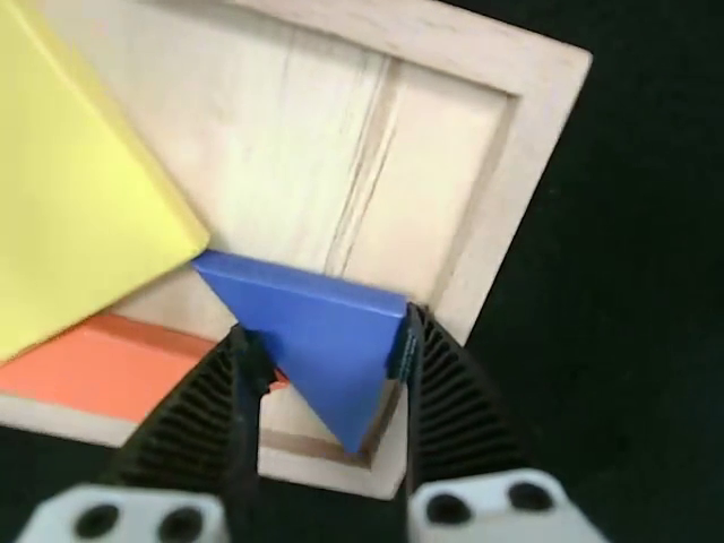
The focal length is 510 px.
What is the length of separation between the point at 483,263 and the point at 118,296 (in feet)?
0.280

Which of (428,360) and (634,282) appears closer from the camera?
(428,360)

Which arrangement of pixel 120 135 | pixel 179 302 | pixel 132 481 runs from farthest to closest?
1. pixel 179 302
2. pixel 120 135
3. pixel 132 481

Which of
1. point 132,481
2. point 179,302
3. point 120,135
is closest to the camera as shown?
point 132,481

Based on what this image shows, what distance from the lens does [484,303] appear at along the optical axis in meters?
0.129

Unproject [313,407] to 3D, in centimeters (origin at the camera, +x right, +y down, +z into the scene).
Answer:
(-1.0, 3.6, 13.0)

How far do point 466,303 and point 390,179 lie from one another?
1.47 inches

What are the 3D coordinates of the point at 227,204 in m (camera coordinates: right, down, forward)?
(-0.028, -0.013, 0.115)

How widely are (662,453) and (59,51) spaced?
185 millimetres

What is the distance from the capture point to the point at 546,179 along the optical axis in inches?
4.57

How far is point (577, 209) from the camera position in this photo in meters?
0.120

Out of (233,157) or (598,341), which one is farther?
(598,341)

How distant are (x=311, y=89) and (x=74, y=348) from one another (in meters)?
0.082

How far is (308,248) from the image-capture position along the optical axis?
120 millimetres

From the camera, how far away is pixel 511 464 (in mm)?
85

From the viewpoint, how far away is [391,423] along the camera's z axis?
0.139 m

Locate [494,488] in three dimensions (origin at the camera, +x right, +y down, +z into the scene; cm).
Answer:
(2.1, 3.3, 7.6)

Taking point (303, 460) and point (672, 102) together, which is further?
point (303, 460)

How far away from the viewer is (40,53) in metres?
0.096

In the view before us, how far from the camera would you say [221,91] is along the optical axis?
0.105 meters

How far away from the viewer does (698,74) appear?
0.109 meters

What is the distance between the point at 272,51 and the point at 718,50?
0.304ft

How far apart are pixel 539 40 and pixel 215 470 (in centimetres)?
9.9
